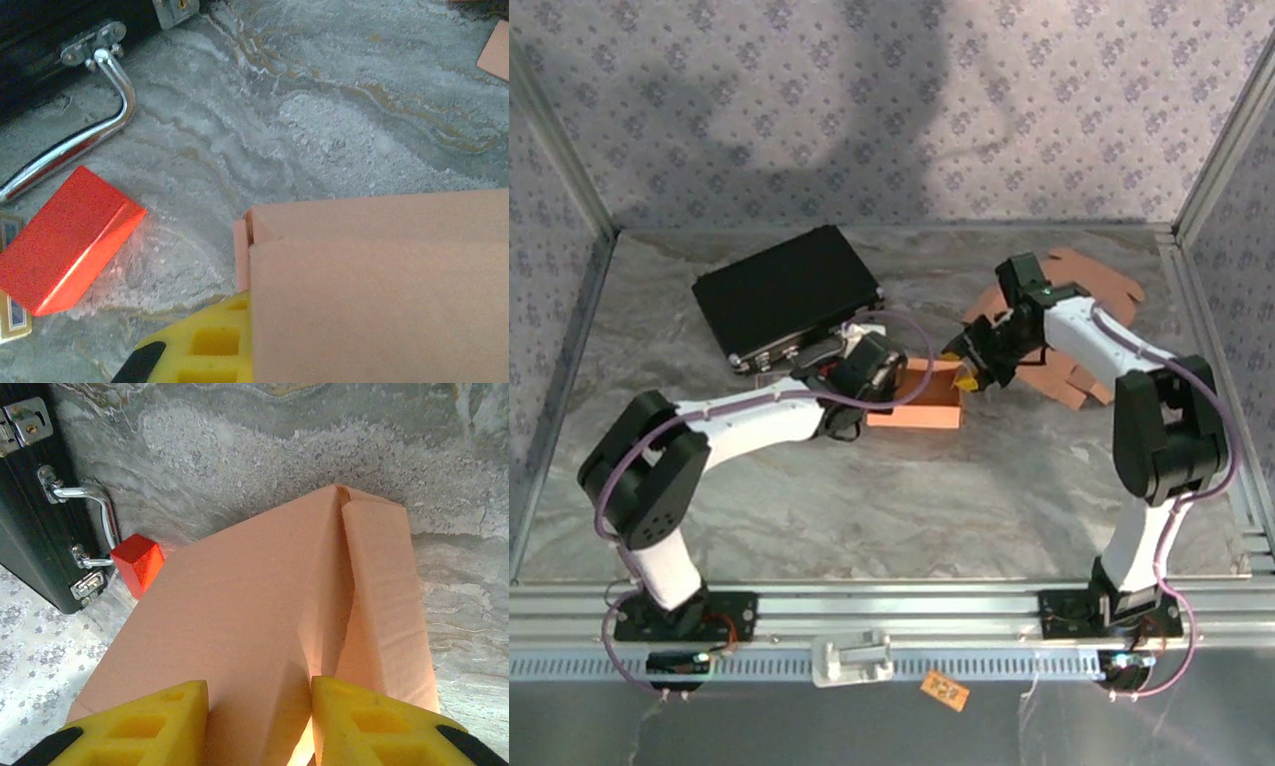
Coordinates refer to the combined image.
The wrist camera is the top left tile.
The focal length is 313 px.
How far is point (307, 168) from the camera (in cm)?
17.7
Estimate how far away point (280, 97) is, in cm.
18.8
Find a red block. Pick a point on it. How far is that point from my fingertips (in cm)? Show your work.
Where the fingertips would meet: pixel (263, 309), depth ~ 9.3 cm
Red block: pixel (68, 240), depth ~ 13.2 cm
Ahead = object depth - fingertip depth = 13.2 - 9.3 = 3.9 cm
Right of the fingertips ~ -8.3 cm
Down from the fingertips ~ -1.4 cm
Straight-line distance = sqrt(ahead**2 + right**2 + down**2) = sqrt(3.9**2 + (-8.3)**2 + (-1.4)**2) = 9.3 cm
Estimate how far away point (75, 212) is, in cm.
13.5
